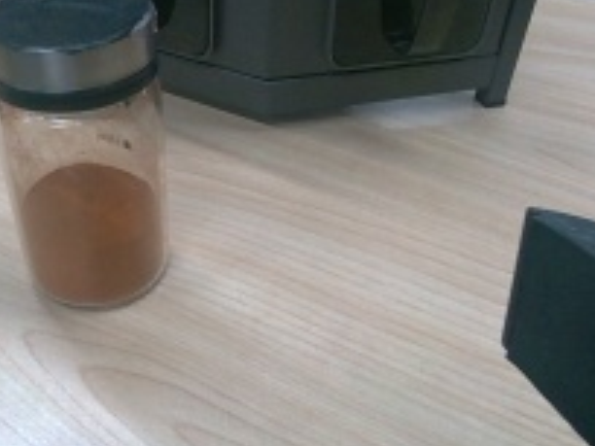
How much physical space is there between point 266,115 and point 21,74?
0.20m

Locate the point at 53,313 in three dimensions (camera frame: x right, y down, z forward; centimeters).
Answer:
(-10.7, 4.0, 26.9)

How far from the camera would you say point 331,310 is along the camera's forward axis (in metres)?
0.29

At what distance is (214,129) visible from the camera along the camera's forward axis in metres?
0.40

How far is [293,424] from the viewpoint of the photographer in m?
0.24

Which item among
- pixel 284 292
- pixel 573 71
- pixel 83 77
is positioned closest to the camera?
pixel 83 77

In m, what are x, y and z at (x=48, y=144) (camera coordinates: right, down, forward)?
(-0.091, -0.029, 0.220)

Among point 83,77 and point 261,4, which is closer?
point 83,77

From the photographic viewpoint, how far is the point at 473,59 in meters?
0.41

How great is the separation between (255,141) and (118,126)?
6.65 inches

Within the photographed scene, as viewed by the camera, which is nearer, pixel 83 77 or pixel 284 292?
pixel 83 77

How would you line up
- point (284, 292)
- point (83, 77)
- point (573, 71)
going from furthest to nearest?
point (573, 71) > point (284, 292) > point (83, 77)

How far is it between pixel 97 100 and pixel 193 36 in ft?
0.60

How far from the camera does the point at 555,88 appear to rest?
18.32 inches

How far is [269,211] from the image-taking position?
13.30 inches

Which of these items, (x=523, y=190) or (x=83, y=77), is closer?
(x=83, y=77)

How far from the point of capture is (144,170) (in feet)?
0.80

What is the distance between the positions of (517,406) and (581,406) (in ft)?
0.58

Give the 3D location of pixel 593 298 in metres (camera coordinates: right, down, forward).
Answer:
(0.038, 0.010, 0.091)

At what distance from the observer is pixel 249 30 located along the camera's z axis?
36.1 cm

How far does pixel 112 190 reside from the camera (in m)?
0.24

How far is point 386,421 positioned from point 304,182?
0.493ft
